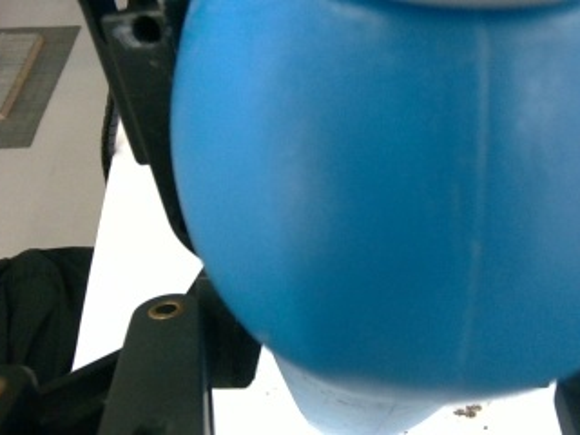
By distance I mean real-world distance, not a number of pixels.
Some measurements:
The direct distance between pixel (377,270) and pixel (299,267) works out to 0.010 m.
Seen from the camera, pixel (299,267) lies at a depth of 0.049 m.
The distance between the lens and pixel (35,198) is 1.062 m.
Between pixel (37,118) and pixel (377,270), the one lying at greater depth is pixel (37,118).
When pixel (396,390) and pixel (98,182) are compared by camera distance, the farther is pixel (98,182).
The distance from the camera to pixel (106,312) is 0.275 m.
